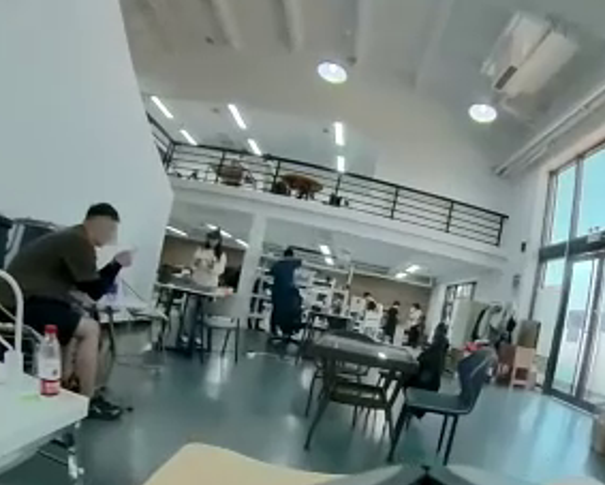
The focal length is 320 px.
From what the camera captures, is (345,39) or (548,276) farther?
(345,39)

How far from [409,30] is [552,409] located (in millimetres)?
6660

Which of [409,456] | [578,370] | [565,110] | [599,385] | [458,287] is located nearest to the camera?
[409,456]

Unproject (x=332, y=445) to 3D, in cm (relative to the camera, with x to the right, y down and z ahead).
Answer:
(11.7, 127.2, 182.9)

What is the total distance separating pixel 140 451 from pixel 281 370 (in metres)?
2.296

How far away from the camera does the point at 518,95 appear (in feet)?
15.905

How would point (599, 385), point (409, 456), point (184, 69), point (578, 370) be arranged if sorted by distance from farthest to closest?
point (184, 69) → point (578, 370) → point (599, 385) → point (409, 456)

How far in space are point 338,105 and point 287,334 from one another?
470.4 centimetres

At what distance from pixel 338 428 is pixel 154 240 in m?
3.756

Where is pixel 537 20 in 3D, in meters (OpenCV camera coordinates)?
(2.822, -3.260, 3.340)

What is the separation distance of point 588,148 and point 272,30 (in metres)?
6.444

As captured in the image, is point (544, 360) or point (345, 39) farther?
point (345, 39)

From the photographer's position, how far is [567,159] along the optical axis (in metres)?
4.512

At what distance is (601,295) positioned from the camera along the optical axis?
314.5 centimetres

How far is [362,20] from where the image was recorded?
541.0 centimetres

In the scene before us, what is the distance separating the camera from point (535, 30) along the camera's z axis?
3463 mm

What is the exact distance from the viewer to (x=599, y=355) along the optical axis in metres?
2.876

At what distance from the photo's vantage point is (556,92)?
4.406 meters

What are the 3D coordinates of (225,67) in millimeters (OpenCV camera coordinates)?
(-1821, -3793, 7238)

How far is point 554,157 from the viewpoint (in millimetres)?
4554

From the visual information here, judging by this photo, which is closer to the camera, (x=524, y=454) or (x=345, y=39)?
(x=524, y=454)

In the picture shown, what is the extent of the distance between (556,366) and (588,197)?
9.419ft

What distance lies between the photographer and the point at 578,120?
12.478 feet
